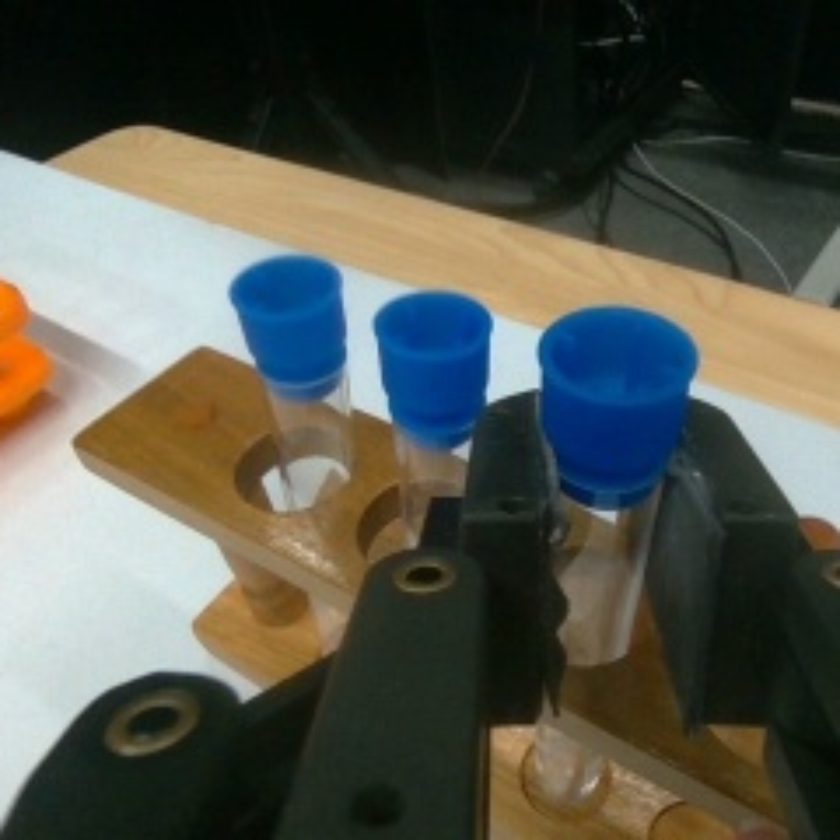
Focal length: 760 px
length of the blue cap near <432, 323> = 2 centimeters
